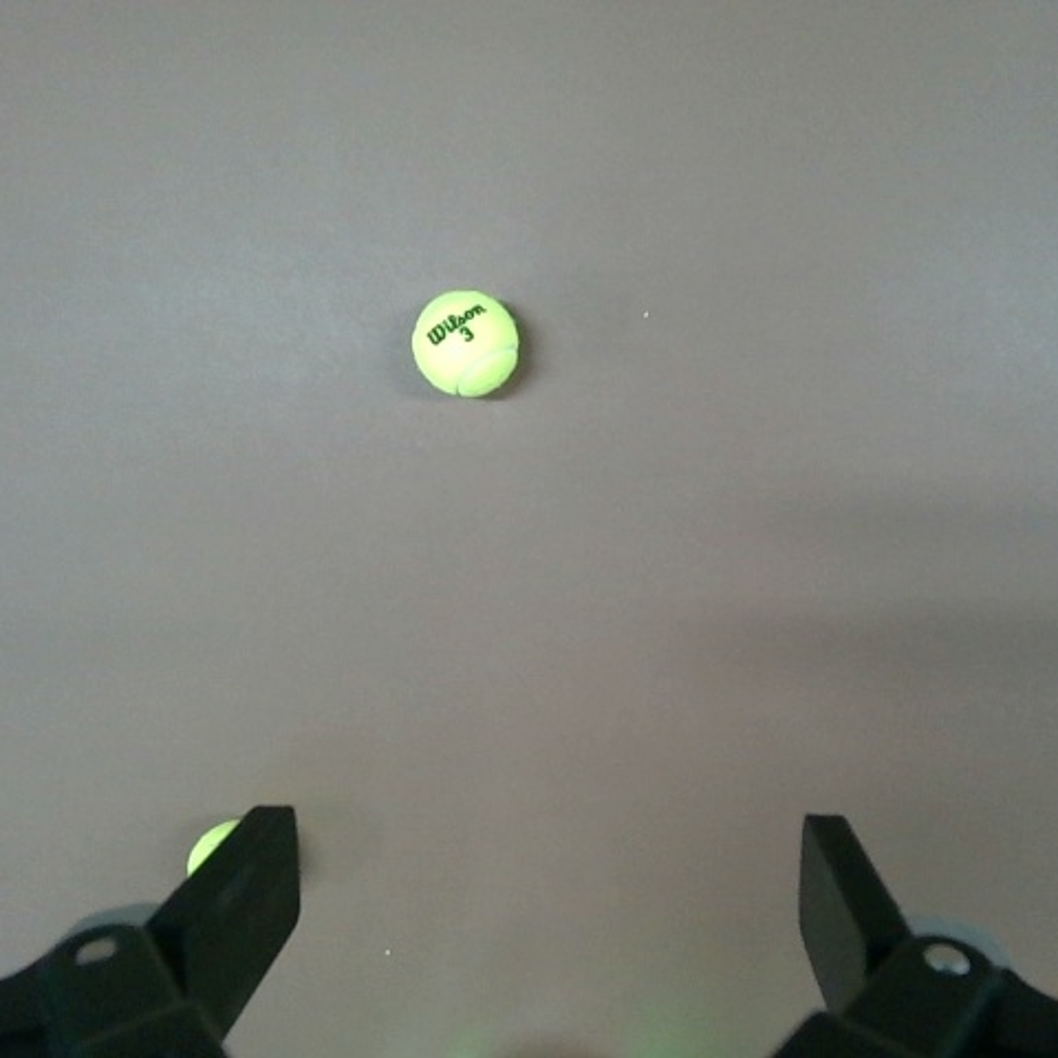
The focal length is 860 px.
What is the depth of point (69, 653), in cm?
63.4
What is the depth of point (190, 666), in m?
0.63
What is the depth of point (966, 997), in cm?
9.7
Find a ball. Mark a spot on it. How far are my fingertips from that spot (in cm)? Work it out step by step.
Where the fingertips would meet: pixel (550, 861), depth ≈ 16.4 cm
Ball: pixel (468, 336), depth ≈ 53.7 cm
Forward = object depth - fingertip depth = 53.7 - 16.4 = 37.3 cm
Right of the fingertips ≈ -7.5 cm
Down from the fingertips ≈ -18.9 cm
Distance = √(forward² + right² + down²) = √(37.3² + (-7.5)² + (-18.9)²) = 42.5 cm
